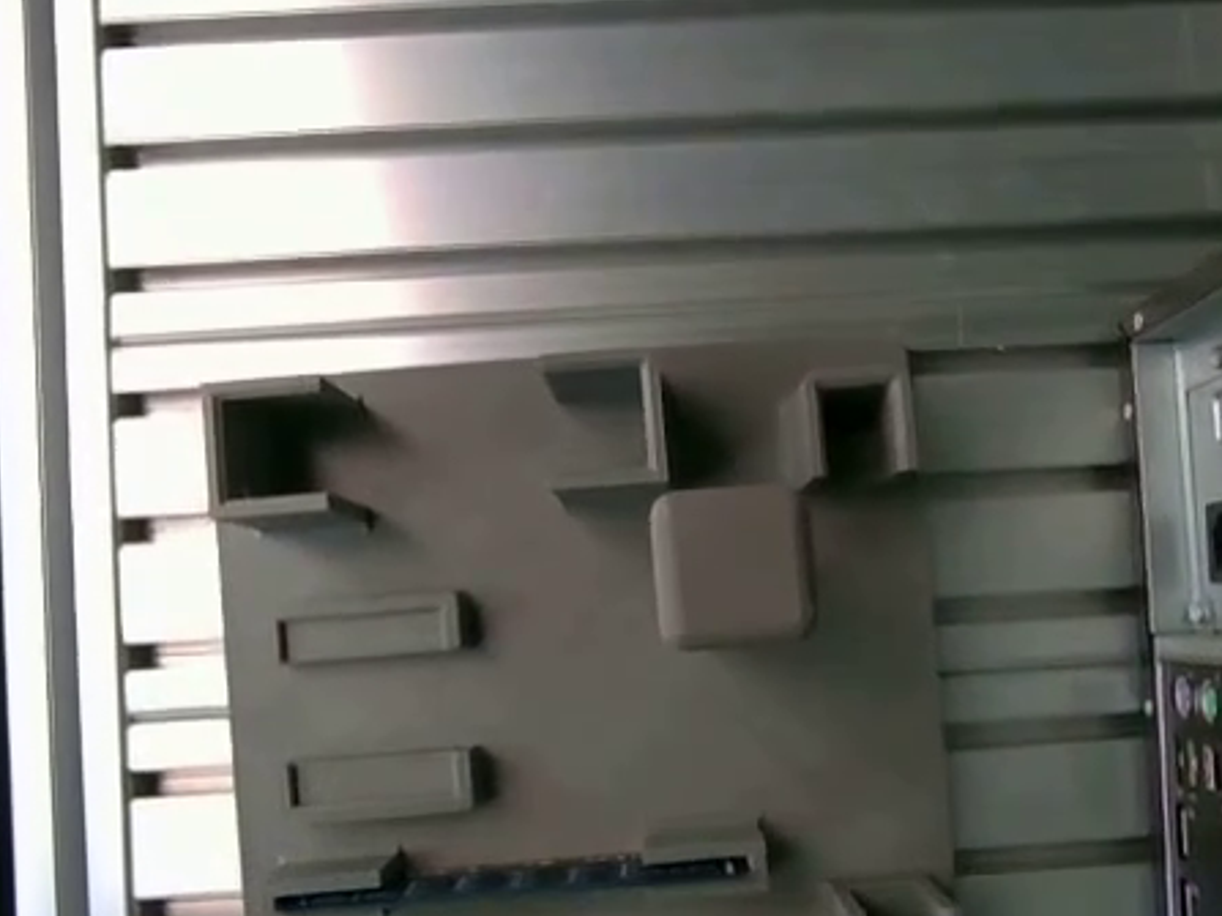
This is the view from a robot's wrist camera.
**Question:** Actual length of the grey slot block at (392, 786), please.
**Answer:** ~2.2 inches

**Question:** What's the actual width across the grey slot block at (392, 786)?
**Answer:** ~0.8 inches

